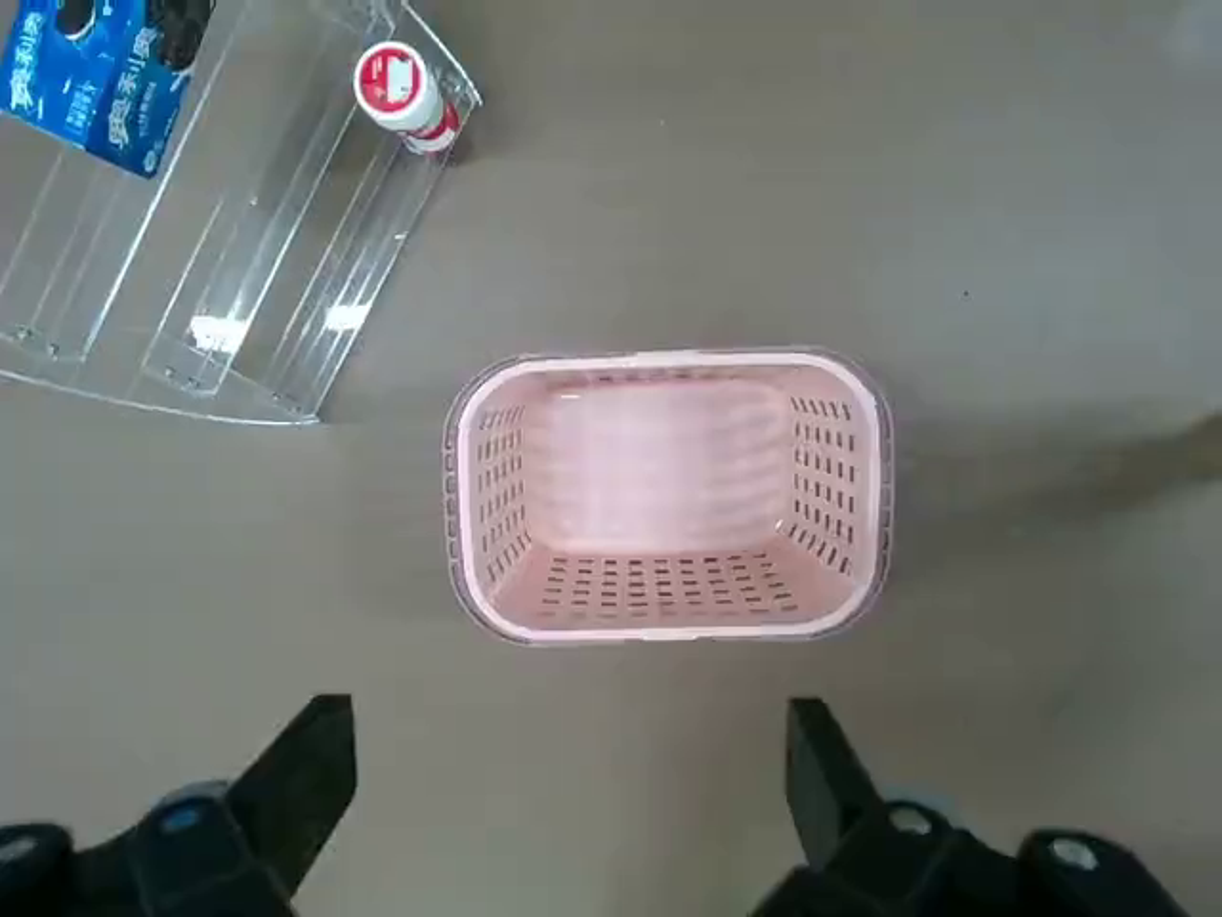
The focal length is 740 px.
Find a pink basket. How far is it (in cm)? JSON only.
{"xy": [680, 495], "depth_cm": 66.9}
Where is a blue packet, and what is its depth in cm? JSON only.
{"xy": [96, 71], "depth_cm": 38.3}
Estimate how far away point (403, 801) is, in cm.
71.9
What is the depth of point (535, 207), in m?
0.641
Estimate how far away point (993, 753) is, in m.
0.706
